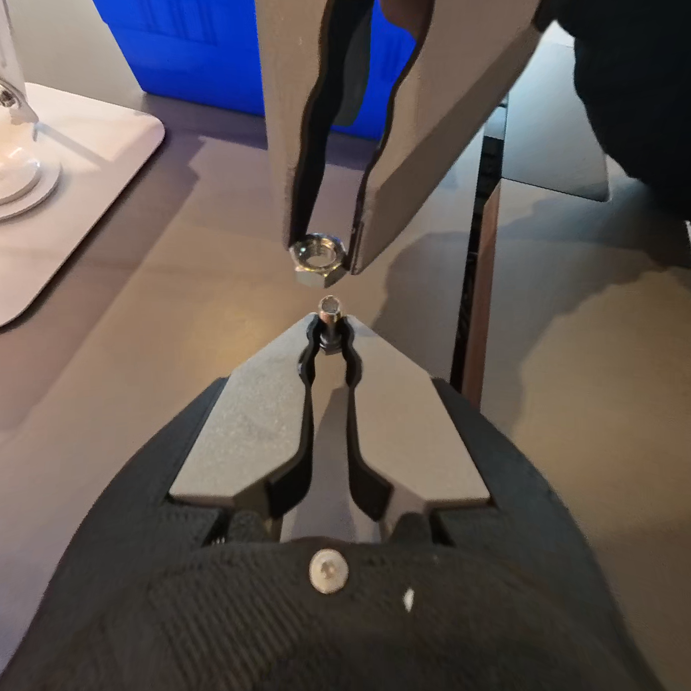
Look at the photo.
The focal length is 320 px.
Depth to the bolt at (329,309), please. Roughly 12.7 centimeters
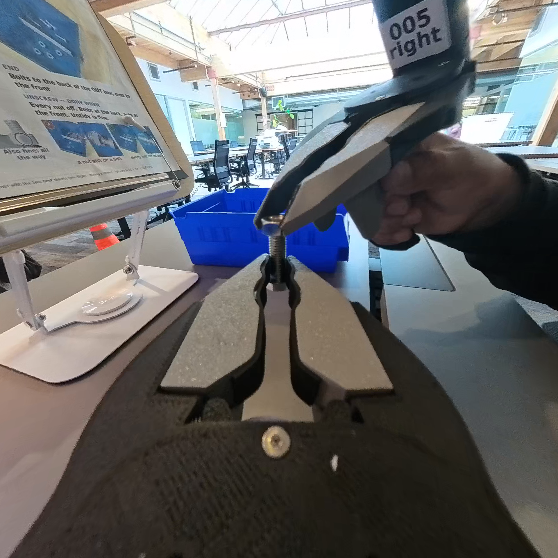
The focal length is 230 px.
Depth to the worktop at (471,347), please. Roughly 24.3 centimeters
